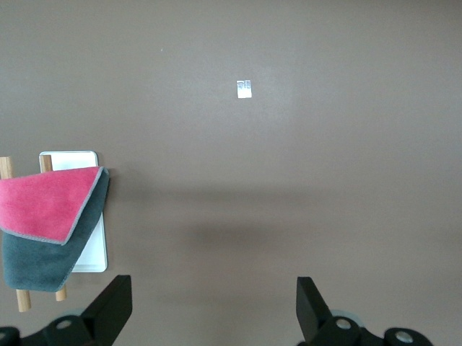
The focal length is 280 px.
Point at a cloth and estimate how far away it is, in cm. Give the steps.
Pixel: (50, 209)
Endpoints: (54, 171), (54, 291)
Apparent size = 291 - 171 = 120 px
Physical size ≈ 19.3 cm
Distance from the camera = focal length * physical size / apparent size = 280 * 19.3 / 120 = 45.0 cm
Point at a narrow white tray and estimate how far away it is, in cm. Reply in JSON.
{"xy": [92, 261], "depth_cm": 56.0}
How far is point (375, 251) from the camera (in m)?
0.549
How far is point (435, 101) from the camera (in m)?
0.503
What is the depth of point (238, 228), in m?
0.547
